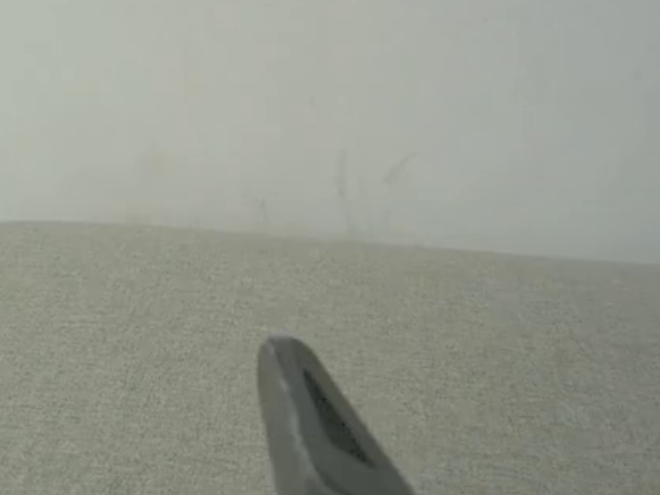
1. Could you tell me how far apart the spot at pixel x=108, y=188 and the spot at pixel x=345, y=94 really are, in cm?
19.9
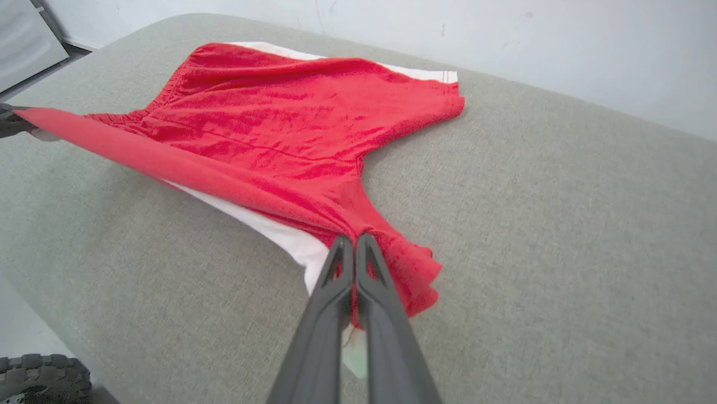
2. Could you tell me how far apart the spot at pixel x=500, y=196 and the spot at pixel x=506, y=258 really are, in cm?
6.4
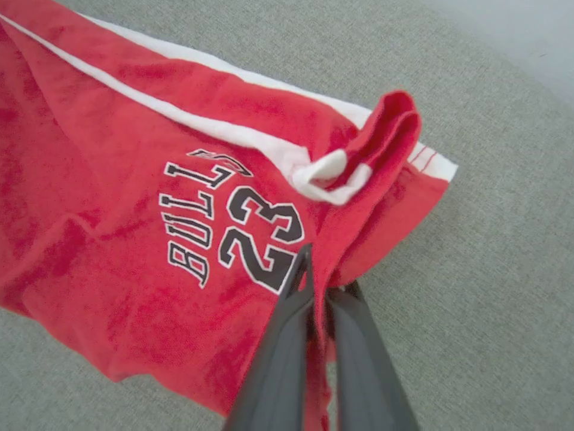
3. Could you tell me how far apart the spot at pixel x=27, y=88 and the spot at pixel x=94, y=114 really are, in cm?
4.9
